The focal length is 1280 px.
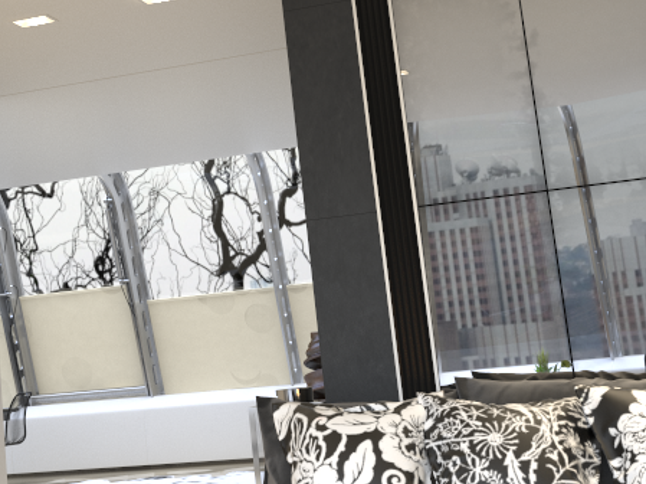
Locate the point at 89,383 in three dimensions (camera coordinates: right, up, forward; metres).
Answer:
(-2.55, -1.55, 13.96)

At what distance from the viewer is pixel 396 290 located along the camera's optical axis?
5114 millimetres

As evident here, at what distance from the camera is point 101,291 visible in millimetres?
13675

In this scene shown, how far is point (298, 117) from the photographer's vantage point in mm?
5232

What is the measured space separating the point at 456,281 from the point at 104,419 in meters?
8.97

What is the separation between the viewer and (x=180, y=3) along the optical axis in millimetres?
6520

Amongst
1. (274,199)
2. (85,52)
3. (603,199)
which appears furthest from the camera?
(274,199)

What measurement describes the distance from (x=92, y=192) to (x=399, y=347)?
29.0 ft

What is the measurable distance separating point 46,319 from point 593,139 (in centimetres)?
986

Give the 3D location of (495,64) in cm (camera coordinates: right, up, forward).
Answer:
(67, 70, 506)

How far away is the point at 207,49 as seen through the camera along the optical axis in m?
7.60

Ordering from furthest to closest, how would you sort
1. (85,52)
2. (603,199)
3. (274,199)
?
(274,199) → (85,52) → (603,199)

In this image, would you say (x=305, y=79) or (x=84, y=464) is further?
(x=84, y=464)

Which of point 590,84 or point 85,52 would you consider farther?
point 85,52

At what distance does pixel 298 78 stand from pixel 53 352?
9357 millimetres

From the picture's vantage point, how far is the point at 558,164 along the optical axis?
4.99 m

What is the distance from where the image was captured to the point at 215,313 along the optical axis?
44.2 feet

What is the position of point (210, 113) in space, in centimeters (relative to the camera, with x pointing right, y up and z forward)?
(-85, 97, 963)

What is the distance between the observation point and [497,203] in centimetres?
504

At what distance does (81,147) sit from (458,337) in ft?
20.2

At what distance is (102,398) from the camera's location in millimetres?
13859

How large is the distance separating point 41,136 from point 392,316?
5.42 metres

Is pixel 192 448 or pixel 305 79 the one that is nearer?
pixel 305 79
